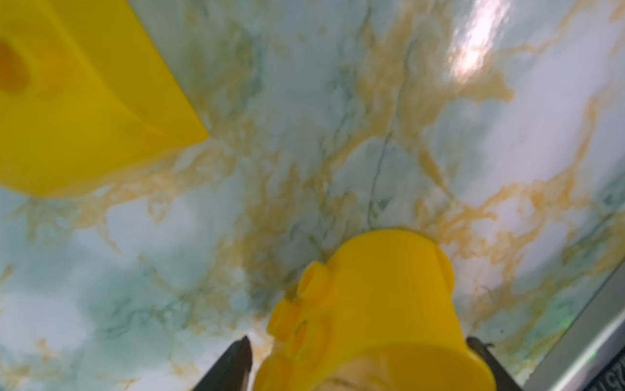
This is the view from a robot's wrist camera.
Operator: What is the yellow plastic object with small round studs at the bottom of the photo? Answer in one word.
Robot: Brick
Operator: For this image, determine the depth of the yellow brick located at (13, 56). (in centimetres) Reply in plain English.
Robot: It's about 5.1 centimetres away.
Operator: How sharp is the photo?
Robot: The photo is rather soft and blurry overall.
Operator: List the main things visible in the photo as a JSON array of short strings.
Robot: ["yellow toy brick at the top left", "yellow studded toy piece at the bottom", "marble-patterned surface", "dark gripper fingertips", "silver and black object at the right edge"]
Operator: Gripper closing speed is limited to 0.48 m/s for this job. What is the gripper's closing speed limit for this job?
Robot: The gripper's closing speed is limited to 0.48 m/s.
